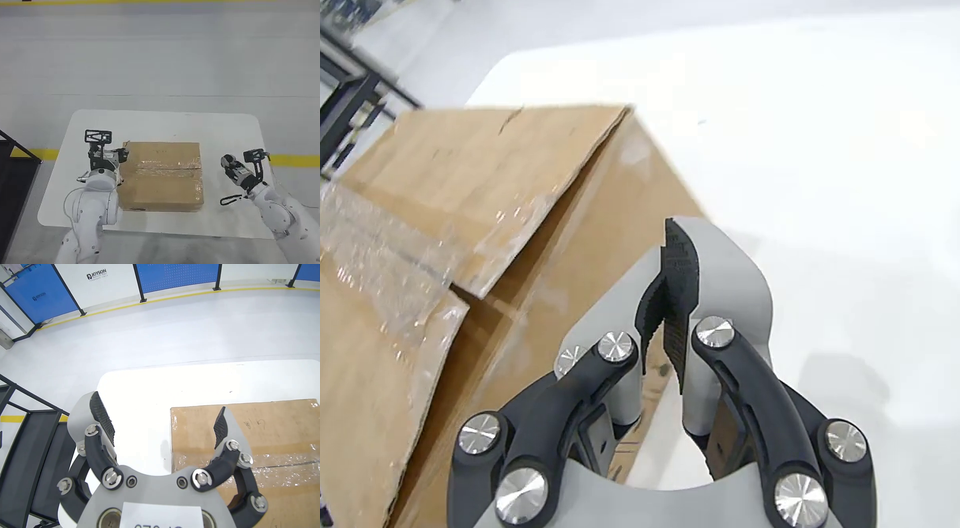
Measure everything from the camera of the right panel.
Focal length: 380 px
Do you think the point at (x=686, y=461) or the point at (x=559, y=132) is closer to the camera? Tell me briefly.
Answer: It looks like the point at (x=559, y=132) is nearer.
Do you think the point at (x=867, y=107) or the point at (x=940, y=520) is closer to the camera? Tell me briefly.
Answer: It looks like the point at (x=940, y=520) is nearer.
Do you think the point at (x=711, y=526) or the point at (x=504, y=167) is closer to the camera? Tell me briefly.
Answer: It looks like the point at (x=711, y=526) is nearer.
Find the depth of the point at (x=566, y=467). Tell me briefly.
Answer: It's 2.7 in away.
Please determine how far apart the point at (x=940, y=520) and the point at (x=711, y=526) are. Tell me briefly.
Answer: About 8.3 in apart.
